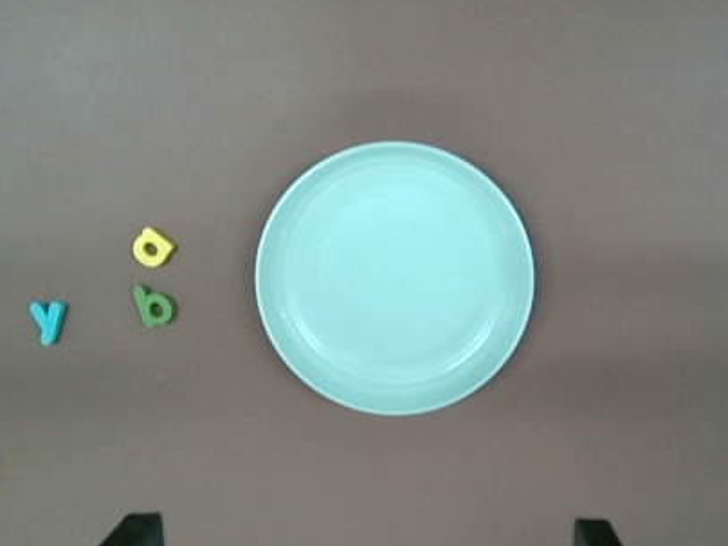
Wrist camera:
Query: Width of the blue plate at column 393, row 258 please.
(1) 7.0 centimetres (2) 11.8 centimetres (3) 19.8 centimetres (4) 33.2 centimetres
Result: (3)
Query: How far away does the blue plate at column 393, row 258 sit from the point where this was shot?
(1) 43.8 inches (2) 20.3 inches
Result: (2)
